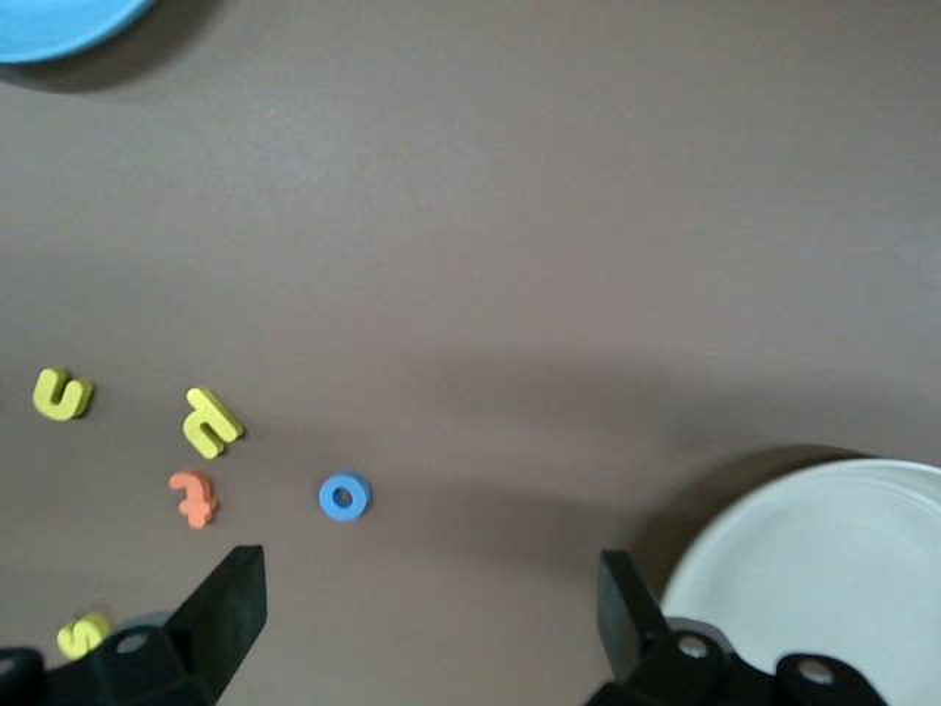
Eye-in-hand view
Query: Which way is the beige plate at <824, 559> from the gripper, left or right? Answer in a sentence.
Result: From the hand's current position, the beige plate at <824, 559> is to the right.
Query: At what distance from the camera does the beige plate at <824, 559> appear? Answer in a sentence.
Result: From the viewpoint of this photo, the beige plate at <824, 559> is 29 centimetres away.
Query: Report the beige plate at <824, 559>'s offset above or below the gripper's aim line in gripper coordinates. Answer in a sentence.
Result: The up/down move of the end effector in its own frame that lines it up with the beige plate at <824, 559> is 6 centimetres down.
